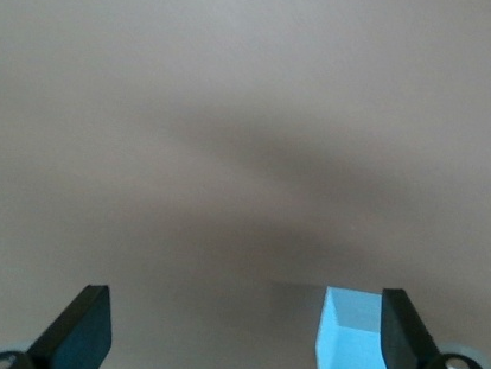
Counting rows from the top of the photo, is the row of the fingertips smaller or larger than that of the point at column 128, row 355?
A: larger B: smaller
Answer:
B
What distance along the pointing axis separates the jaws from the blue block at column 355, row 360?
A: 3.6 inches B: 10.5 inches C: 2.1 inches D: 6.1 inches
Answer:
D
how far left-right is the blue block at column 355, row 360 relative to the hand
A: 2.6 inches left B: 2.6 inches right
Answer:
B
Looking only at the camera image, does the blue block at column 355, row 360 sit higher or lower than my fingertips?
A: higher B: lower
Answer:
B
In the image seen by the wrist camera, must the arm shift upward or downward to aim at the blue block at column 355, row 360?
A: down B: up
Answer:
A
